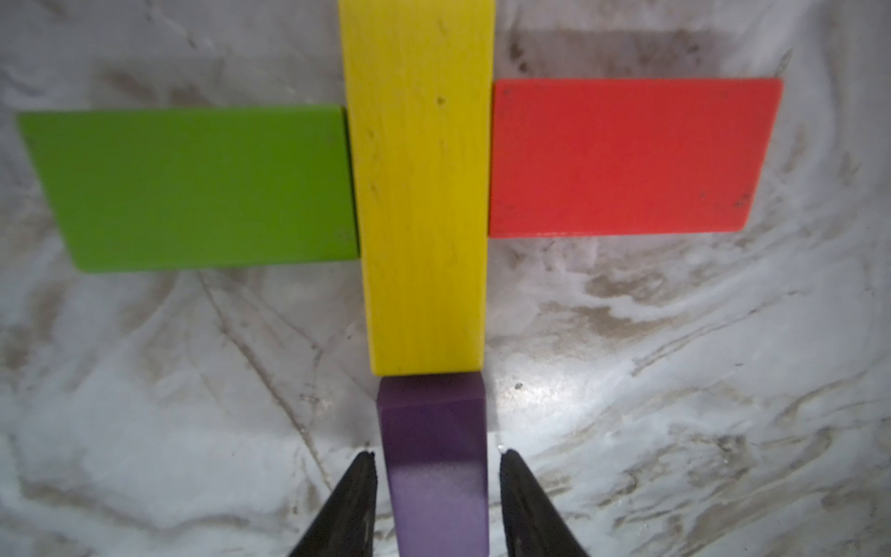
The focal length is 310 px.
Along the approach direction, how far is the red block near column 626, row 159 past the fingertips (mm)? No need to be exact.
approximately 8 mm
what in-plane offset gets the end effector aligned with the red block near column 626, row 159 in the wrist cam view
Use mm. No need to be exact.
right 39 mm, up 81 mm
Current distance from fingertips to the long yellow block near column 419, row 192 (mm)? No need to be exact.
approximately 75 mm
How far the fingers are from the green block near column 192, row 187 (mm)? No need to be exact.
approximately 91 mm
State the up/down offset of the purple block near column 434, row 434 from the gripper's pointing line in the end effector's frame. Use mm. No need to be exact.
up 18 mm
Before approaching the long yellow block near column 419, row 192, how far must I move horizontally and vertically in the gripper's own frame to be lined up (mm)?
left 4 mm, up 75 mm
